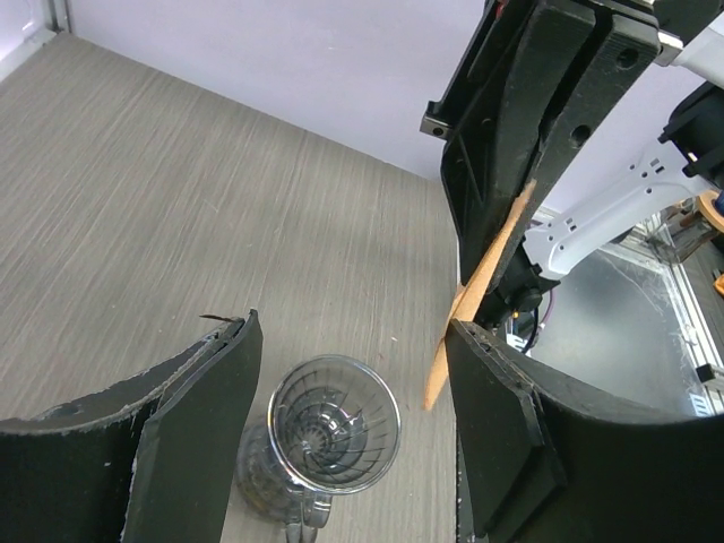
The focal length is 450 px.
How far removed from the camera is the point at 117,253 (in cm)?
52.6

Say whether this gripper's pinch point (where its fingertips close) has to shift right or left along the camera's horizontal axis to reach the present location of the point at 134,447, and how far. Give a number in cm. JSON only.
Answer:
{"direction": "left", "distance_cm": 3.1}

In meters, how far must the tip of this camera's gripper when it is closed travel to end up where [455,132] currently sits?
0.14

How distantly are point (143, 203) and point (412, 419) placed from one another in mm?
444

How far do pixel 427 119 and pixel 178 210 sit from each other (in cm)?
44.9

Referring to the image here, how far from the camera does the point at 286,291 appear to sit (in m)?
0.58

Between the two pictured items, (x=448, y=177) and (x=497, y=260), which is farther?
(x=448, y=177)

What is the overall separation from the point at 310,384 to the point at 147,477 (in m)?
0.31

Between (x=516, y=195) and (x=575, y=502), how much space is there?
0.511ft

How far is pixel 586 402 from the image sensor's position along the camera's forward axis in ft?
0.25

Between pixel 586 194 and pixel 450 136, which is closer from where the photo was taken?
pixel 450 136

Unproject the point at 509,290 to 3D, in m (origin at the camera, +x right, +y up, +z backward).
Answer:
(0.196, -0.022, -0.592)

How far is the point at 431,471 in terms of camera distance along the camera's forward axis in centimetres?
52.4

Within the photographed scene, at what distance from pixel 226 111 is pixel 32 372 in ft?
1.58

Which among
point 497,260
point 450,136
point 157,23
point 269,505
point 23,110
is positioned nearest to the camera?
point 497,260

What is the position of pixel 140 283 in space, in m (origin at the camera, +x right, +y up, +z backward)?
(-0.260, -0.011, -0.517)

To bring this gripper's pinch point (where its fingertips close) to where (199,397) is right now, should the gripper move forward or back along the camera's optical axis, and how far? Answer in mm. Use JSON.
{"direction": "back", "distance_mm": 56}

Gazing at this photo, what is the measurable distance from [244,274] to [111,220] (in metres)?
0.17

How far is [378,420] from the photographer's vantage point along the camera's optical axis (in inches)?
14.49

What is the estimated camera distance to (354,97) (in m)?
0.76

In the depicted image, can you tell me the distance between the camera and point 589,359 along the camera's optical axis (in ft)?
2.38

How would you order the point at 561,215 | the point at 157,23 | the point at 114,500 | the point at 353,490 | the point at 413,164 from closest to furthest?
the point at 114,500, the point at 353,490, the point at 561,215, the point at 157,23, the point at 413,164

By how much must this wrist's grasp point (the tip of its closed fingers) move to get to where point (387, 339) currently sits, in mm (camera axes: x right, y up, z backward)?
(37, -71, -453)

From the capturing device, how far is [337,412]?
1.277 ft

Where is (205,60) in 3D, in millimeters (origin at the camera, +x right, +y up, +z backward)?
(-264, 358, -739)

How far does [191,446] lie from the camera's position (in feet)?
0.29
